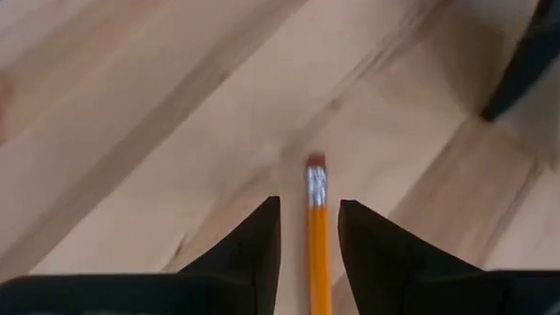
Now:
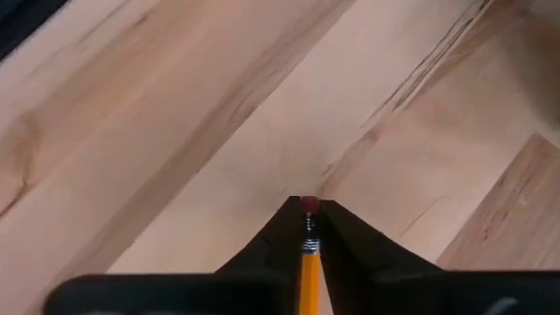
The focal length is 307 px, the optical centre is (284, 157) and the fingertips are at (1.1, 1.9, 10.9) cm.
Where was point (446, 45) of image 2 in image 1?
[402, 30]
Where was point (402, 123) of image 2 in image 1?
[363, 94]
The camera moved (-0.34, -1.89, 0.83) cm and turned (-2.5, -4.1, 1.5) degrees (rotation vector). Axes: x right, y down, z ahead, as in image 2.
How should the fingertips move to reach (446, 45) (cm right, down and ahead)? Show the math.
In image 1: (402, 30)
Lens distortion: small
Corrected for the turn = (402, 30) rotated by (2.5, 4.1, -1.5) degrees = (427, 6)
Parallax in y = 6 - 45 = -39 px
Pixels from centre = 6 - 157 = -151 px
Depth = (focal length * move down - pixels from centre * move ahead) / parallax = (307 * (-1.89) - (-151) * 0.83) / (-39) = (-580.23 - (-125.33)) / (-39) = -454.9 / (-39) = 11.7 cm
Right of the camera = (x - centre x) * depth / focal length = (446 - 284) * 11.7 / 307 = 6.2 cm
Down from the camera = (y - centre y) * depth / focal length = (45 - 157) * 11.7 / 307 = -4.3 cm
Offset = (right, down, depth) - fingertips = (6.2, -4.3, 11.7) - (1.1, 1.9, 10.9) = (5.1, -6.2, 0.8) cm
Between the fingers? no
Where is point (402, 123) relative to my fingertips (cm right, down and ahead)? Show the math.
In image 1: (363, 94)
Lens distortion: small
Corrected for the turn = (363, 94) rotated by (2.5, 4.1, -1.5) degrees = (386, 76)
Parallax in y = 76 - 123 = -47 px
Pixels from centre = 76 - 157 = -81 px
Depth = (focal length * move down - pixels from centre * move ahead) / parallax = (307 * (-1.89) - (-81) * 0.83) / (-47) = (-580.23 - (-67.23)) / (-47) = -513 / (-47) = 10.9 cm
Right of the camera = (x - centre x) * depth / focal length = (402 - 284) * 10.9 / 307 = 4.2 cm
Down from the camera = (y - centre y) * depth / focal length = (123 - 157) * 10.9 / 307 = -1.2 cm
Offset = (right, down, depth) - fingertips = (4.2, -1.2, 10.9) - (1.1, 1.9, 10.9) = (3.1, -3.1, 0.0) cm
Between the fingers? no
